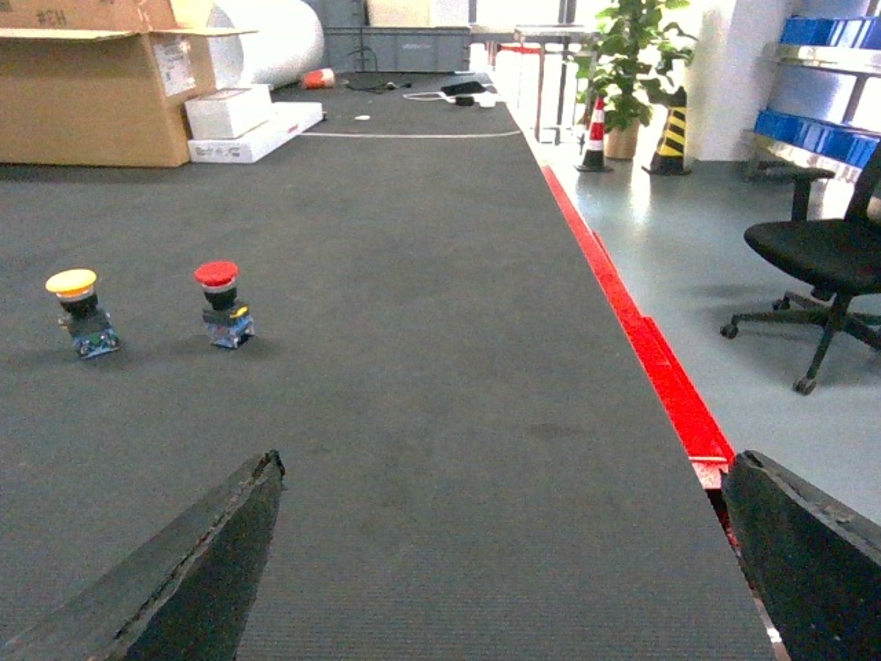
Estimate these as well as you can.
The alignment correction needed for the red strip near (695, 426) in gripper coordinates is 7.5 in right and 8.5 in down.
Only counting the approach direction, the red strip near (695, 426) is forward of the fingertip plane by 11.2 in.
